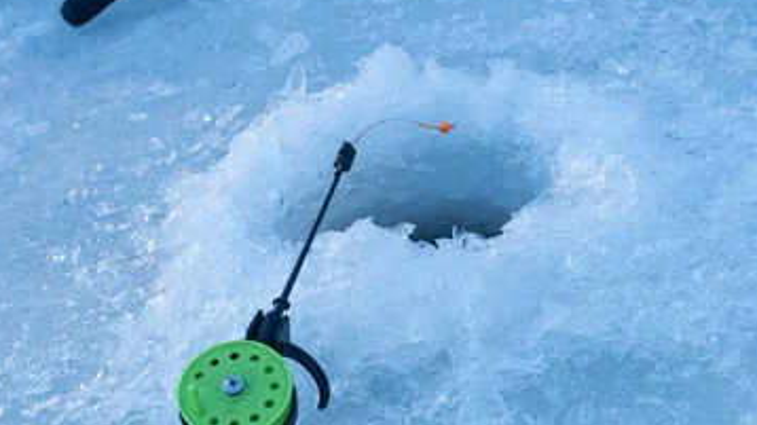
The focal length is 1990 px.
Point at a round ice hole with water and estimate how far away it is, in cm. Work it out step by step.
Pixel: (436, 189)
Edge pixels: (288, 216), (546, 174)
Size in the image = √((546 - 288)² + (216 - 174)²) = 261 px
True size ≈ 19.0 cm
Distance = focal length · true size / size in the image = 1990 · 19.0 / 261 = 144.9 cm
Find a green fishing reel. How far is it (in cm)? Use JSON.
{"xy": [229, 423], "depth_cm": 117.5}
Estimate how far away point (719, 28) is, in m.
1.511
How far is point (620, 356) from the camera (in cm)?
124.9
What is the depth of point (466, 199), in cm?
143.8
